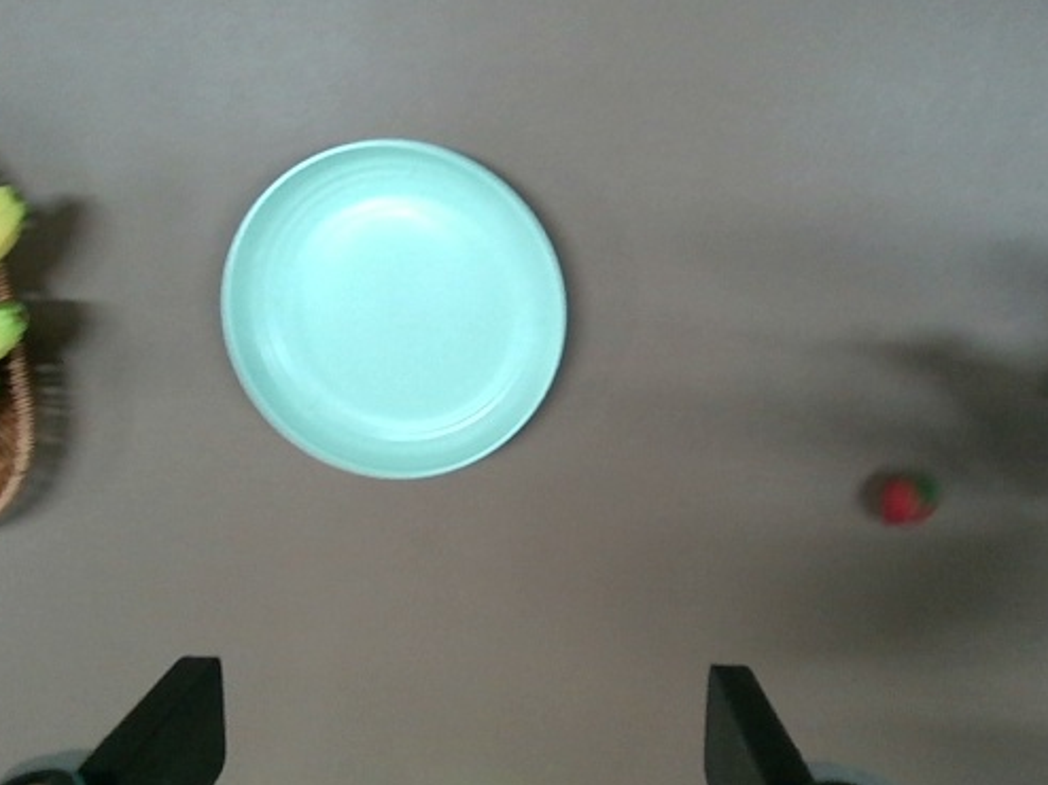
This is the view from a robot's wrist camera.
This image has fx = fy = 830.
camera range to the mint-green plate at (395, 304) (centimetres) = 49.4
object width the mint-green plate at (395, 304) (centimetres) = 19.8
